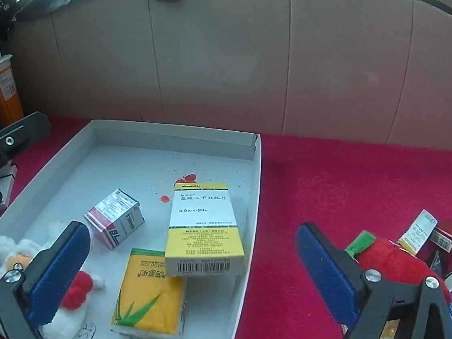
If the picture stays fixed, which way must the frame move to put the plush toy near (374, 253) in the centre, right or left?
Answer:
Right.
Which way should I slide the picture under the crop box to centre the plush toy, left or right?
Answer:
Left.
